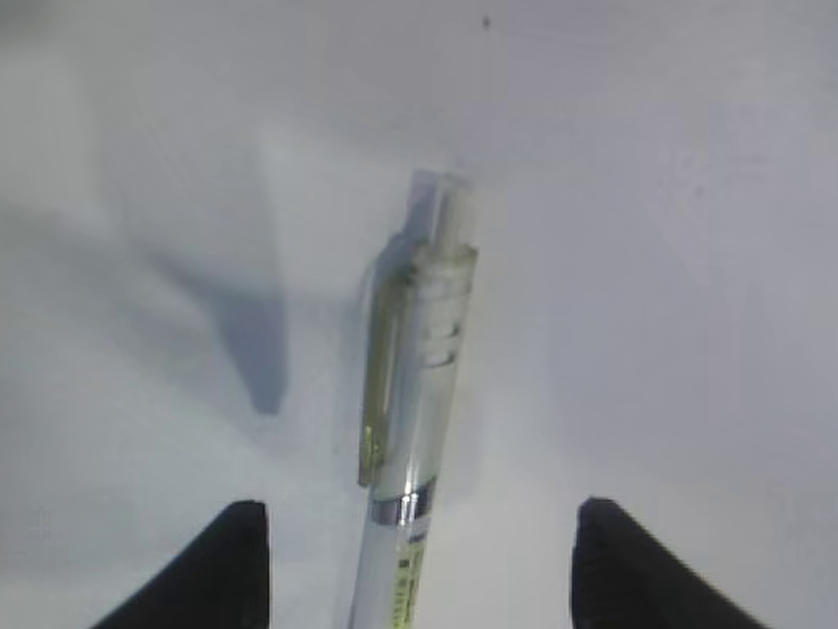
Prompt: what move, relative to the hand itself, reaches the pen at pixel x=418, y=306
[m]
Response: left: 0.001, up: 0.035, forward: 0.017

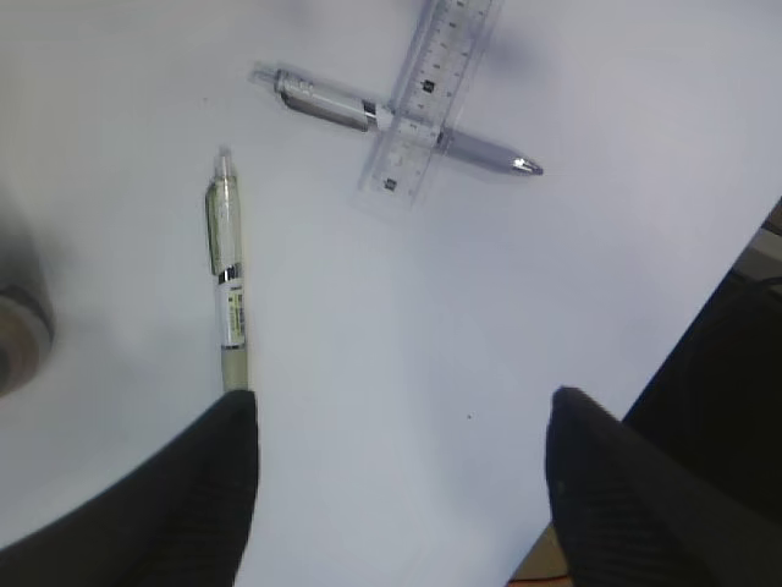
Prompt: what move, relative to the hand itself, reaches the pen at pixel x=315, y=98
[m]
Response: left: 0.040, up: 0.047, forward: 0.200

